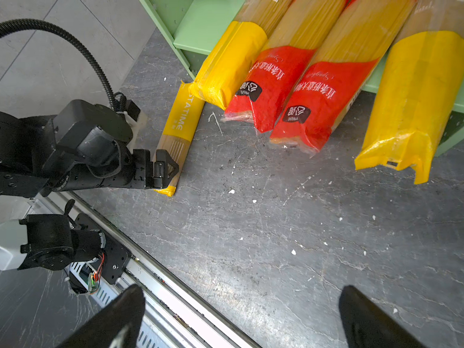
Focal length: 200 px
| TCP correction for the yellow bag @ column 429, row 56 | Right by 196mm; up by 101mm. |
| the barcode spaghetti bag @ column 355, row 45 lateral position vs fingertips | Right by 134mm. |
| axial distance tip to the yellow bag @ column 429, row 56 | 186mm. |
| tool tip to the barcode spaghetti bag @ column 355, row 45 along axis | 227mm. |
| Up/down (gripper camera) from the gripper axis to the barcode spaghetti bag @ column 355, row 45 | Up. |
